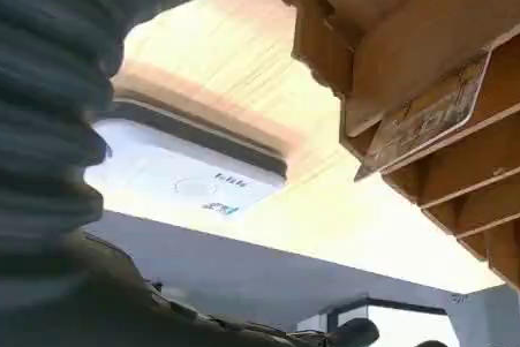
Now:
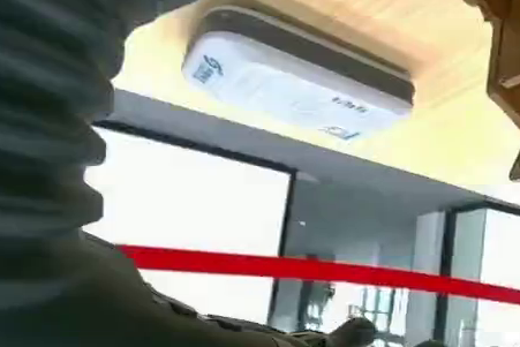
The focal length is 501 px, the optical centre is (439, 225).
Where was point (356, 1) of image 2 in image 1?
[234, 95]
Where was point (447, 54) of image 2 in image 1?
[313, 136]
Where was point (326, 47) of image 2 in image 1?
[208, 132]
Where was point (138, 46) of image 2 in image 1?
hidden
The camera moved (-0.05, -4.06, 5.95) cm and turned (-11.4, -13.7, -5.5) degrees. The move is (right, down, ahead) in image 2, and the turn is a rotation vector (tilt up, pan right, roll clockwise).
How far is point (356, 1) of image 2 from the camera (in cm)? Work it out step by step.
Same point in image 1: (234, 95)
Lens distortion: small
Without the rotation = (234, 95) rotated by (11.4, 13.7, 5.5) degrees = (372, -21)
Disparity in y = -21 - 1 = -22 px
Pixels from centre = -21 - 225 = -246 px
Depth = (focal length * move down - pixels from centre * move ahead) / disparity = (501 * (-4.06) - (-246) * 5.95) / (-22) = (-2034.06 - (-1463.7)) / (-22) = -570.36 / (-22) = 25.9 cm
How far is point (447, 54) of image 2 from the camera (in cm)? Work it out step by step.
Same point in image 1: (313, 136)
Lens distortion: small
Without the rotation = (313, 136) rotated by (11.4, 13.7, 5.5) degrees = (446, 25)
Disparity in y = 25 - 54 = -29 px
Pixels from centre = 25 - 225 = -200 px
Depth = (focal length * move down - pixels from centre * move ahead) / disparity = (501 * (-4.06) - (-200) * 5.95) / (-29) = (-2034.06 - (-1190)) / (-29) = -844.06 / (-29) = 29.1 cm
